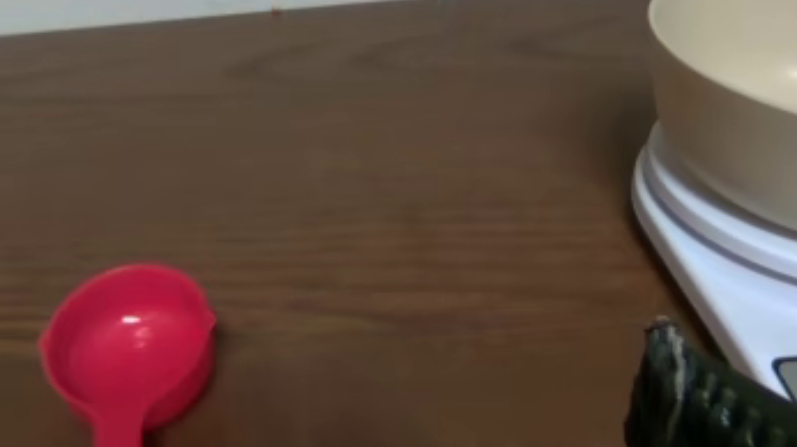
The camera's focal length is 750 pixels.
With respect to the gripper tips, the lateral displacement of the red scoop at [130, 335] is 6.9 centimeters to the left.
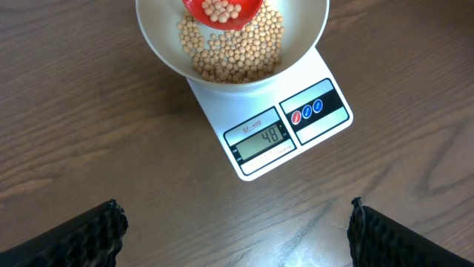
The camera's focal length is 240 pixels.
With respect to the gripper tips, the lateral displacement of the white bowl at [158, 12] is 7.5 centimeters to the left.
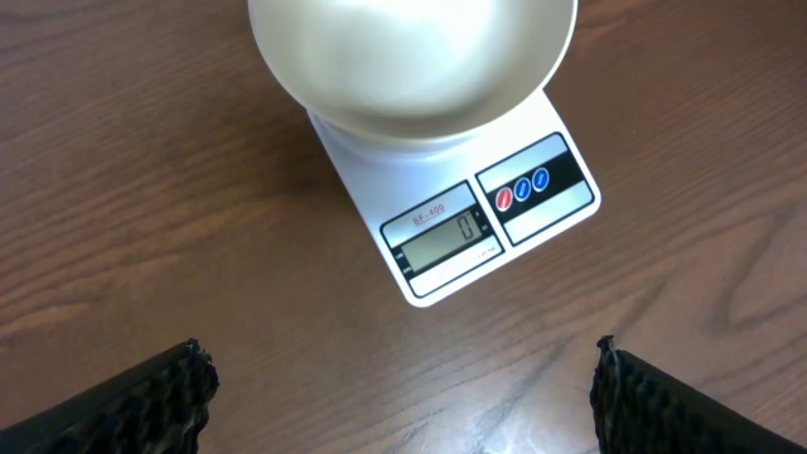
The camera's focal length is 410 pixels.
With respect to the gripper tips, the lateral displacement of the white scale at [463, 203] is 3.8 centimeters to the right.
